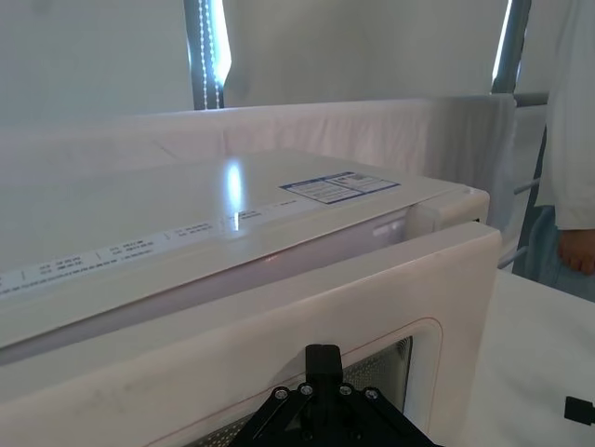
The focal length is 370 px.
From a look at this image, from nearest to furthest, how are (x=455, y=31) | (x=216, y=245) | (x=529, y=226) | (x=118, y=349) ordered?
(x=118, y=349) < (x=216, y=245) < (x=455, y=31) < (x=529, y=226)

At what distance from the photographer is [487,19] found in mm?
1422

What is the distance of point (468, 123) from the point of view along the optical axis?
3.142 feet

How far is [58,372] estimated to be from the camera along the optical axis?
0.450 feet

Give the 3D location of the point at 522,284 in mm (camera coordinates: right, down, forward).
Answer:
(390, 108, 645)

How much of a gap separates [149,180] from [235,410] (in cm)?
27.8

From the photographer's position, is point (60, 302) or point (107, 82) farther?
point (107, 82)

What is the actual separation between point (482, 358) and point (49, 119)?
2.366 feet

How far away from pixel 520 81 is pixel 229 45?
1.425 meters

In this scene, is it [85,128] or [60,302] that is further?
[85,128]

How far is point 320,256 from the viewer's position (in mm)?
233

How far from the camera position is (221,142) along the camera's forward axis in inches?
20.71

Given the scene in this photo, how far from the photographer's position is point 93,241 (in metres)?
0.222

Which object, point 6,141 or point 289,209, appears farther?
point 6,141

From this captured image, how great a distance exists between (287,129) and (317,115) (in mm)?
73

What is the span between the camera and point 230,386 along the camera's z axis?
160 mm

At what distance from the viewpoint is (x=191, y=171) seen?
0.411 meters

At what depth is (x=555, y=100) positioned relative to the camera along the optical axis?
0.743m

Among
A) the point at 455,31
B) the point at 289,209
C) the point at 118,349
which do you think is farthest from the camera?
the point at 455,31

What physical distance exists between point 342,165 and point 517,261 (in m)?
1.562

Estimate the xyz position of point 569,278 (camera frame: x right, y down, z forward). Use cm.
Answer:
(60.5, 12.5, 82.2)

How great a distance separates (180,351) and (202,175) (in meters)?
0.272

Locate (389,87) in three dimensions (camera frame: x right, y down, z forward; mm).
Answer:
(270, -417, 1125)
